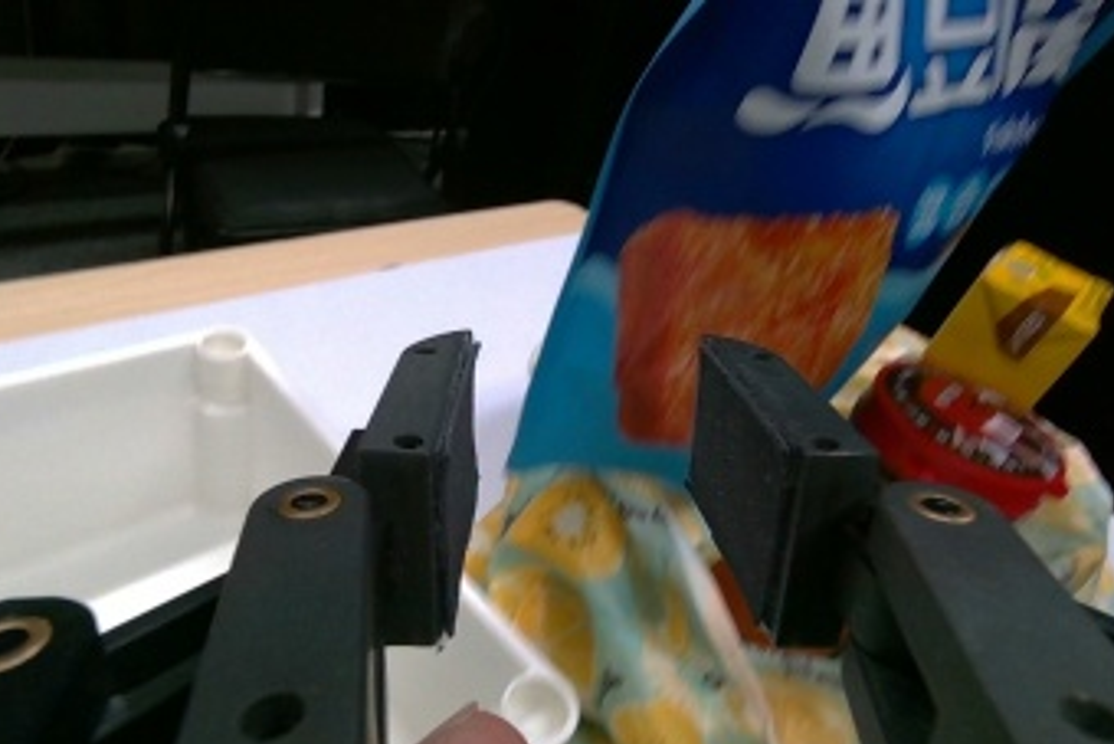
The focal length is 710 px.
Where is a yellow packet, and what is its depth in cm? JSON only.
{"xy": [1023, 319], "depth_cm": 25.1}
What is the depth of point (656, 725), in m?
0.20
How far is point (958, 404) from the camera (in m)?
0.24
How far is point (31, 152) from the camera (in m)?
1.74
